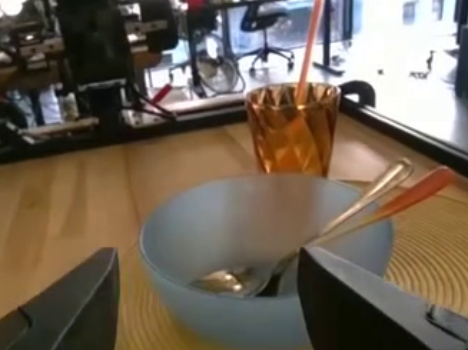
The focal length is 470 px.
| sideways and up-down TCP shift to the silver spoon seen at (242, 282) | 4.0 centimetres to the right, 13.5 centimetres down. |
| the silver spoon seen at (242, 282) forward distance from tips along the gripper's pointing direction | 21.7 centimetres. |
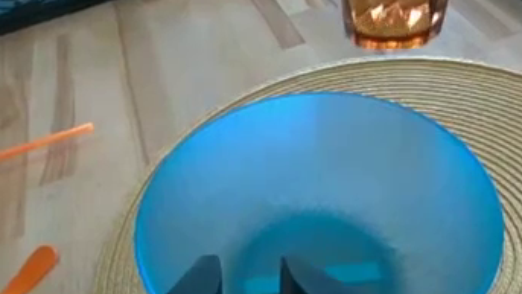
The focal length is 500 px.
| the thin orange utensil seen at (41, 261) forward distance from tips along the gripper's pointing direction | 20.6 centimetres. |
